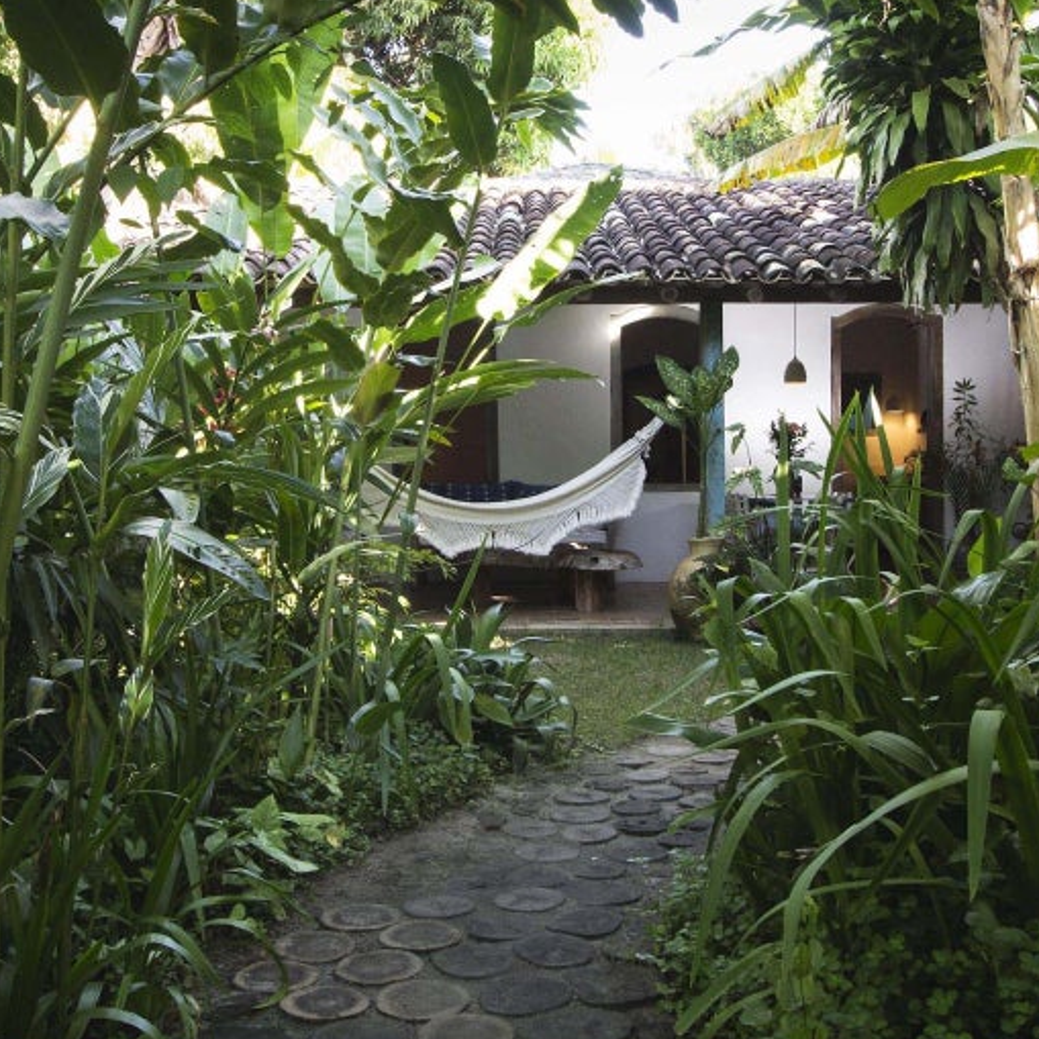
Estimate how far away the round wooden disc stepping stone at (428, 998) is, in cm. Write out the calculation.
Endpoints: (374, 1000), (471, 1000)
True size ≈ 13.8 cm
Apparent size = 471 − 374 = 97 px
Focal length ≈ 1270 px
Distance = focal length × true size ÷ apparent size = 1270 × 13.8 ÷ 97 = 180.7 cm
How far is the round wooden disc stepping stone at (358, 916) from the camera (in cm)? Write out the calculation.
Endpoints: (318, 918), (398, 918)
True size ≈ 13.4 cm
Apparent size = 398 − 318 = 80 px
Distance = focal length × true size ÷ apparent size = 1270 × 13.4 ÷ 80 = 212.7 cm
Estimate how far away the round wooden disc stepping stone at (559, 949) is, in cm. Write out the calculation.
Endpoints: (513, 946), (594, 957)
True size ≈ 12.9 cm
Apparent size = √((594 − 513)² + (957 − 946)²) = 82 px
Distance = focal length × true size ÷ apparent size = 1270 × 12.9 ÷ 82 = 199.8 cm
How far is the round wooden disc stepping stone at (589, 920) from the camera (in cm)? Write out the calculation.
Endpoints: (546, 920), (621, 923)
True size ≈ 12.5 cm
Apparent size = √((621 − 546)² + (923 − 920)²) = 75 px
Distance = focal length × true size ÷ apparent size = 1270 × 12.5 ÷ 75 = 211.7 cm
